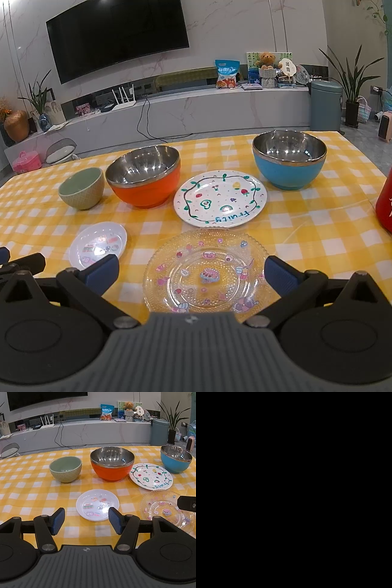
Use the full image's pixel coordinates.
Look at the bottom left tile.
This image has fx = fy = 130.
Tell me if the orange steel-lined bowl at (112, 466) would slide into a 2.9 inches opening without touching the sides. Write 1 for yes and 0 for no.
Answer:
0
Given the orange steel-lined bowl at (112, 466) and the white painted plate at (150, 478), return the one closer to the camera.
Answer:
orange steel-lined bowl
Could you tell me how far apart the yellow checked tablecloth at (17, 485) and the white painted plate at (150, 478) really are, in inches? Roughly is fine. Number only.
Answer:
17
From this vantage point, how far off is the yellow checked tablecloth at (17, 485), in inches? Roughly is fine. Number only.
Answer:
15
